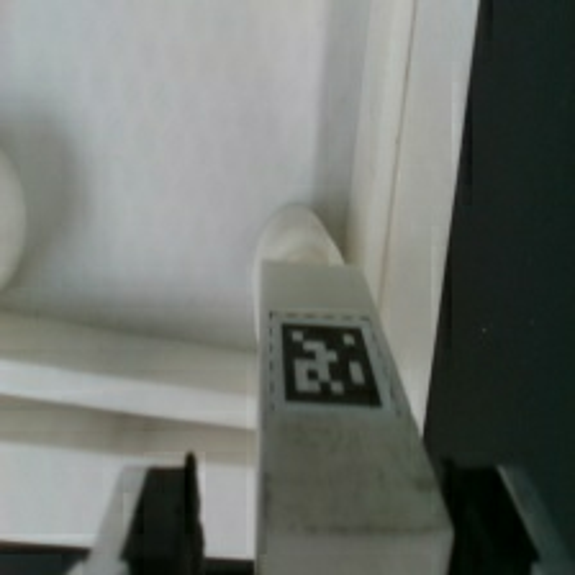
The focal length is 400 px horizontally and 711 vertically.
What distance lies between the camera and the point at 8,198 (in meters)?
0.140

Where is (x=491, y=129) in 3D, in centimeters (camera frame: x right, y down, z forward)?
(8.2, -3.5, 16.7)

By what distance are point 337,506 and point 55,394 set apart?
0.346ft

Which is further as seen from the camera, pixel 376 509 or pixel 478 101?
pixel 478 101

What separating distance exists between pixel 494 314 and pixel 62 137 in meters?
0.178

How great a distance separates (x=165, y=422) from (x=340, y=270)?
2.67 inches

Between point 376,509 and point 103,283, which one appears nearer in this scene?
point 376,509

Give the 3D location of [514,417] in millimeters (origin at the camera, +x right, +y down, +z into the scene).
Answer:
(102, 35, 187)

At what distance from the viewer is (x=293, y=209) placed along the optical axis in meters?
0.155

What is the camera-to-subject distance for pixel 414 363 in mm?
145

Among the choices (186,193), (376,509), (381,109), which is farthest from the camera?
(186,193)

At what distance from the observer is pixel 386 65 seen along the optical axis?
13.0cm

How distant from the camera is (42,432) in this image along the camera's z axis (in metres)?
0.134

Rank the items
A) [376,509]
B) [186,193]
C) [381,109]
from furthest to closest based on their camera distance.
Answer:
[186,193] > [381,109] > [376,509]

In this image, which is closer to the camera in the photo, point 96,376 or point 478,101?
point 96,376

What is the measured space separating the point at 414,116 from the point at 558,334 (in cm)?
10.5

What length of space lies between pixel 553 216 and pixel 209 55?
0.489ft

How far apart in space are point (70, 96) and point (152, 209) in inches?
1.38

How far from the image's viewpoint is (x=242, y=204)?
0.515 feet

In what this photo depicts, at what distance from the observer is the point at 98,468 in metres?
0.136

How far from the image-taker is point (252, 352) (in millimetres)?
164

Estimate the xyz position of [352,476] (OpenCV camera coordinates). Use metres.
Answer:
(0.011, 0.019, 0.071)

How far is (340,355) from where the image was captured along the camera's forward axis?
0.094m
